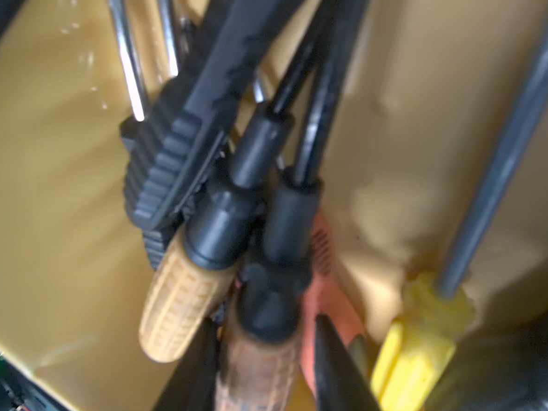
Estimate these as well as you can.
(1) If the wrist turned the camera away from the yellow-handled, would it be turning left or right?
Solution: left
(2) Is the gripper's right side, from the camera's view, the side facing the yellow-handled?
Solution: yes
